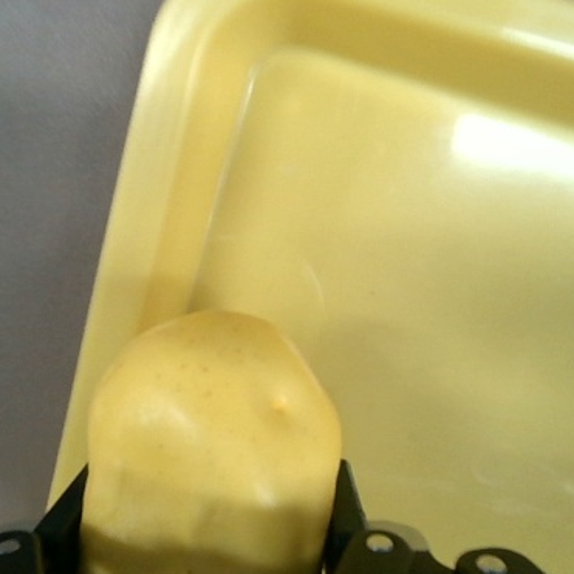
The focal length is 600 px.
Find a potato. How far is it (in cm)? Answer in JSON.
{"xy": [215, 433], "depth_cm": 12.5}
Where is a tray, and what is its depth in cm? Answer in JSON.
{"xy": [468, 175], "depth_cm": 18.2}
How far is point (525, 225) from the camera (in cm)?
18.4
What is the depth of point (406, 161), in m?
0.182
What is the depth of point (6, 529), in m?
0.120
